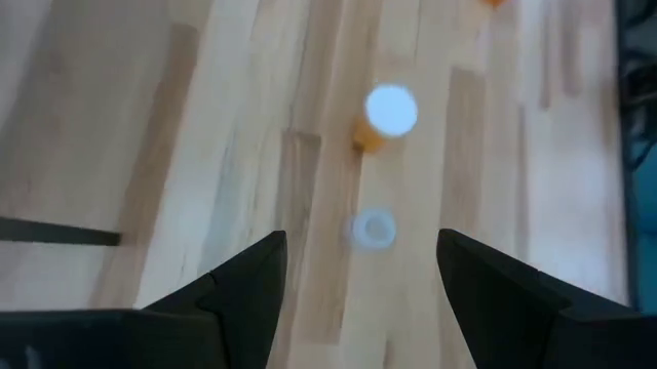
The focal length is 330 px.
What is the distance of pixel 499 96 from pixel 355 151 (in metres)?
0.190

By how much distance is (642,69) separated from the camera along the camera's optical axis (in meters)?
0.394

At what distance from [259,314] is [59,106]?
0.321 m

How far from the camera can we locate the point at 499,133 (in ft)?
1.229

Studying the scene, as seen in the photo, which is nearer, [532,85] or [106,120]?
[106,120]

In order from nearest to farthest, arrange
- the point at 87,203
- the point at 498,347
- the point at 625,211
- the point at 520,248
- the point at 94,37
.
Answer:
the point at 498,347 < the point at 87,203 < the point at 94,37 < the point at 520,248 < the point at 625,211

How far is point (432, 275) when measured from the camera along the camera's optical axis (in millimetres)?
328

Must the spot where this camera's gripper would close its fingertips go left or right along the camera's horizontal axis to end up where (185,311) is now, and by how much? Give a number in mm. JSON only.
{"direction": "left", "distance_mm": 36}

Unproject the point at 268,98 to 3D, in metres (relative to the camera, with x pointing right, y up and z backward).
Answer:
(-0.062, 0.088, -0.327)

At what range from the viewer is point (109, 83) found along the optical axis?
11.77 inches

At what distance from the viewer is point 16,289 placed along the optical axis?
25.7cm

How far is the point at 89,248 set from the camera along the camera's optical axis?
27.2 cm

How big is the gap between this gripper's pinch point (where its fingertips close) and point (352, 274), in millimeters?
212

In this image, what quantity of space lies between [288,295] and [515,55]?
381 millimetres

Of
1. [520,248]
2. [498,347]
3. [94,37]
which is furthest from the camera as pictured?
[520,248]

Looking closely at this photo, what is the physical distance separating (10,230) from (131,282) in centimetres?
12.8

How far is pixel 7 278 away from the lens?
257 mm

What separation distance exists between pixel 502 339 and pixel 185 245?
10.68 inches

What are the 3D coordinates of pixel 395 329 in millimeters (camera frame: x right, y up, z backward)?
(60, -133, -311)

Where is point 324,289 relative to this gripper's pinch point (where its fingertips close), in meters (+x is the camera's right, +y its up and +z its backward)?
(-0.016, -0.074, -0.195)

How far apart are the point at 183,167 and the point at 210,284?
0.845 ft

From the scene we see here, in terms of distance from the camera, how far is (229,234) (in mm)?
297

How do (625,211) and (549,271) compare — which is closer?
(549,271)

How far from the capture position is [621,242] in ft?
1.253

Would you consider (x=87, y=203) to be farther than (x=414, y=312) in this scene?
No

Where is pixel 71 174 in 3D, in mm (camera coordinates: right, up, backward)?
(-221, 11, -279)

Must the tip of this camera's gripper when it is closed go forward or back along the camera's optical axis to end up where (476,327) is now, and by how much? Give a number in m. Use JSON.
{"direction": "back", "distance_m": 0.027}
